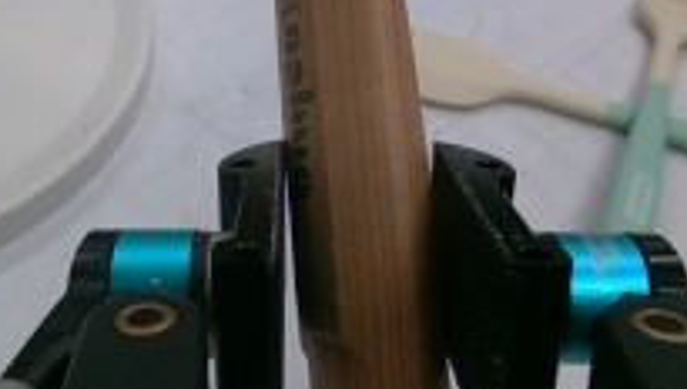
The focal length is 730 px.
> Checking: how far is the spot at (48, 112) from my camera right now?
22.1 centimeters
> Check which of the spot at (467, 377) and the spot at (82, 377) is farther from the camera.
the spot at (467, 377)
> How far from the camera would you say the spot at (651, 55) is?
32.2 centimeters
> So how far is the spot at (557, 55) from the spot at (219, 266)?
26.3 centimeters
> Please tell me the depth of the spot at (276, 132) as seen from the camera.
25.1 centimeters
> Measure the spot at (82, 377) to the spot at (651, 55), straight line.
31.4 centimeters
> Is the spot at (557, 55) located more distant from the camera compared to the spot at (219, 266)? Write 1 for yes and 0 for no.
1
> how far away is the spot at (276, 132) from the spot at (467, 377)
17.4 centimeters
